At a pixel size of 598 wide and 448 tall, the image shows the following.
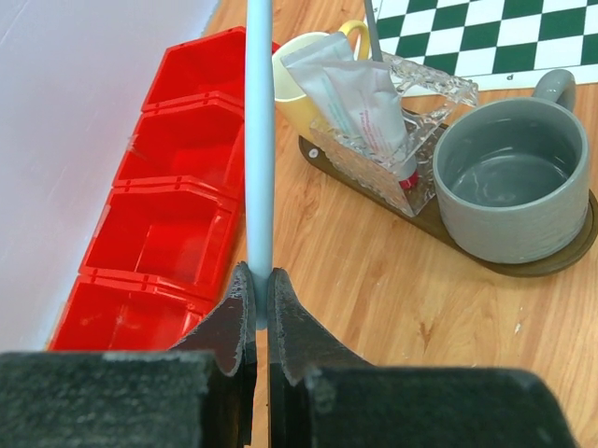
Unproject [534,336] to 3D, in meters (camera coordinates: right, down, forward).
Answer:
(0.184, 0.088, 0.328)

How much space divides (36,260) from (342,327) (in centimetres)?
46.2

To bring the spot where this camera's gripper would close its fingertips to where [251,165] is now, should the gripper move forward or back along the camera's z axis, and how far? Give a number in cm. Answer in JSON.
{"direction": "back", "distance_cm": 2.7}

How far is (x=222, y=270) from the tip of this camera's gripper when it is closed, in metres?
0.317

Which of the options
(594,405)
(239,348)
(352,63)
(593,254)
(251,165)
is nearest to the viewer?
(239,348)

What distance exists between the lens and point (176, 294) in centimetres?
41.7

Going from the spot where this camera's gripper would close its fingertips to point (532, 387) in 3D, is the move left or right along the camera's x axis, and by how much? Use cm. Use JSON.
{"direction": "right", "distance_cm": 3.3}

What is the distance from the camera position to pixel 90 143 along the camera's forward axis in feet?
1.986

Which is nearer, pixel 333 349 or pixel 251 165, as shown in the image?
pixel 333 349

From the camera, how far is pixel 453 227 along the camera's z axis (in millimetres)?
327

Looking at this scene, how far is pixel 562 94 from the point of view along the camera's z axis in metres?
0.296

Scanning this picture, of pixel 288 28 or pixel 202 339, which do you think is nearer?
pixel 202 339

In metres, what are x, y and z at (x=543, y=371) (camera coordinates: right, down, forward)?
(0.184, 0.112, 0.316)

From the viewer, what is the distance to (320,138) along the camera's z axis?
14.82 inches

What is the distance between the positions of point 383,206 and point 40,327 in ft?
1.754

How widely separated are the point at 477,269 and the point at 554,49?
0.791 feet

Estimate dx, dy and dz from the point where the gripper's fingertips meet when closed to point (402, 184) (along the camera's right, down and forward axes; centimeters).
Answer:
(9.6, -5.1, 18.5)

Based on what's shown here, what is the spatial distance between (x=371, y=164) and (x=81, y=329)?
394mm

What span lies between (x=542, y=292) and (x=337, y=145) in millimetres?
206

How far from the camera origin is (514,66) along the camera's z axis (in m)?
0.431

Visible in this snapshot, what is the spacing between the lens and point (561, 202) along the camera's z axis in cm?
26.3

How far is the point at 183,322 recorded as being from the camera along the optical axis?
0.471 m

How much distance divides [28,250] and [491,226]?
1.926 ft

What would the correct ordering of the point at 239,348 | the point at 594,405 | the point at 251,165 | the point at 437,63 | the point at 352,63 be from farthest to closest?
the point at 437,63, the point at 594,405, the point at 352,63, the point at 251,165, the point at 239,348

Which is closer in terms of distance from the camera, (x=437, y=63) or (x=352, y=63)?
(x=352, y=63)

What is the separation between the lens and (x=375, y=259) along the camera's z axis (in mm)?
410

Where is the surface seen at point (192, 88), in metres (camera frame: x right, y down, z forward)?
(-0.171, -0.216, 0.631)
